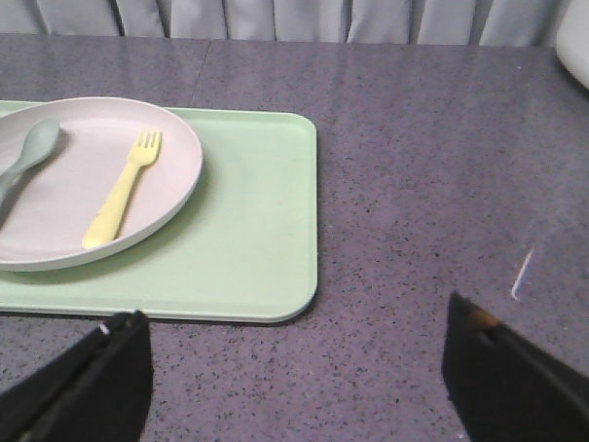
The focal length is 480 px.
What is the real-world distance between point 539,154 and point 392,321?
26.9 centimetres

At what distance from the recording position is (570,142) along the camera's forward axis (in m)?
0.50

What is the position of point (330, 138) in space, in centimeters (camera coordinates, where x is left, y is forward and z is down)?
(-3.7, 49.4, -8.5)

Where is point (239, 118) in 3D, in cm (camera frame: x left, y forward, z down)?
(5.8, 50.7, -10.9)

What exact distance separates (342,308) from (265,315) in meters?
0.06

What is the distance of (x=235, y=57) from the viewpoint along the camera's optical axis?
62.7 centimetres

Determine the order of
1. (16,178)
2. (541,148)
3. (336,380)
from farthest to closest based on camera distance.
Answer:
(541,148)
(16,178)
(336,380)

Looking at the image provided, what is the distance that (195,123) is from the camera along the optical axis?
0.51 meters

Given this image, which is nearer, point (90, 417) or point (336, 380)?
point (90, 417)

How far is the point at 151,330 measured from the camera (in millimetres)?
320

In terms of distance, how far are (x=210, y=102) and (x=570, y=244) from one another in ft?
1.25

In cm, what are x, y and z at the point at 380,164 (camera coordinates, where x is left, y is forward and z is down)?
(-8.3, 46.4, -5.5)

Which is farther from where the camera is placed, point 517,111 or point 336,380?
point 517,111

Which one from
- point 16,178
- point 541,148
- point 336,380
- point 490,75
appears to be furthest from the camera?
point 490,75

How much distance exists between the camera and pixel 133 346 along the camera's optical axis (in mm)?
104

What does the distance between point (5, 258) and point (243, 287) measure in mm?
184

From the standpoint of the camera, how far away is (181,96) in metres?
0.55

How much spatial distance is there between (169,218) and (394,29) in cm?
45.2

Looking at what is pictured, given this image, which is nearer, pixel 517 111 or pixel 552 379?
pixel 552 379

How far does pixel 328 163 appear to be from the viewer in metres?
0.46

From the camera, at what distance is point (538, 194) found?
0.44 m

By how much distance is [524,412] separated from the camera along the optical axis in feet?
0.27

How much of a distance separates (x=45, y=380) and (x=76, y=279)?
0.955 feet
